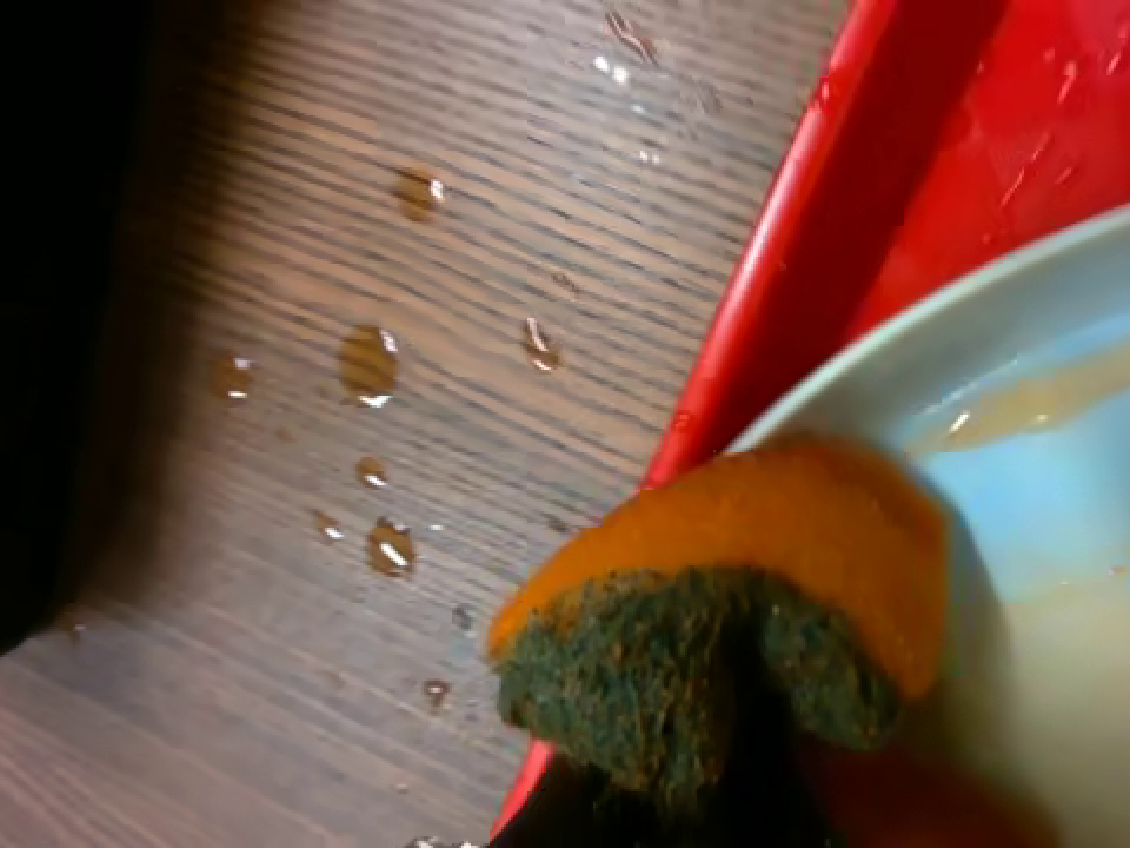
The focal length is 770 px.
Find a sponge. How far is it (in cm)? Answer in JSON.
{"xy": [742, 597], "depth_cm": 7.2}
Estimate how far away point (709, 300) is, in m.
0.105
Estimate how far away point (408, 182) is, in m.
0.116
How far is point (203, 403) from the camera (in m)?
0.137
